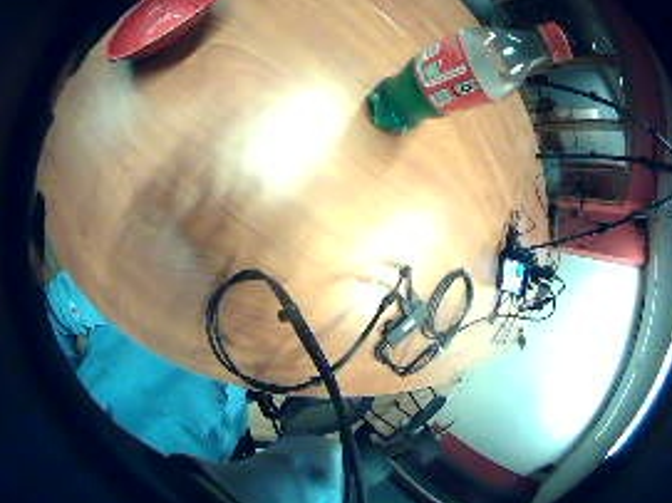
Prompt: Give the depth of the surface at column 375, row 112 relative to the camera. I need it in centimeters. No need to be exact.
Response: 18

Prompt: Is the surface at column 492, row 83 more than 4 centimetres from where the picture was taken? (yes/no)
Response: Yes.

Prompt: The surface at column 415, row 315 from the surface at column 207, row 263, distance (centimeters)? No need to be exact.
Response: 30

Prompt: I'd like to know the distance between the surface at column 360, row 385 and the surface at column 209, row 234. I need it in centimeters. No need to be exact.
Response: 34

Prompt: In terms of distance to the camera, which is greater: the surface at column 207, row 263 or the surface at column 415, row 315?
Response: surface at column 415, row 315

